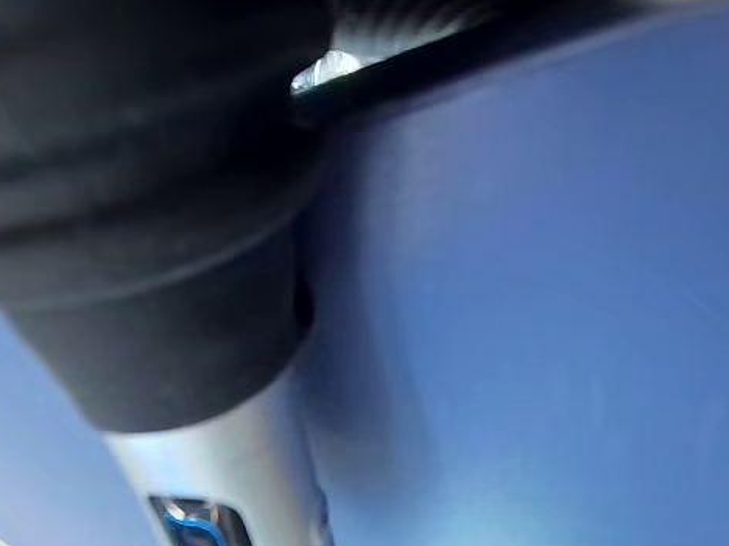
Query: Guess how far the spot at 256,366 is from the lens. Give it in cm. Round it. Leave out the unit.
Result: 7
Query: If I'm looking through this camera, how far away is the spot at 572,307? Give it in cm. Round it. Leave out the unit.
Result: 8
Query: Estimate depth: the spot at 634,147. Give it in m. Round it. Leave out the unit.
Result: 0.07
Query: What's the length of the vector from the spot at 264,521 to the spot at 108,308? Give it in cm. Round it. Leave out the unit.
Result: 5
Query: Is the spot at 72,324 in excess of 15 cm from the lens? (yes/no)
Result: no
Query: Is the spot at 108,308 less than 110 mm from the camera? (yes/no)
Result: yes
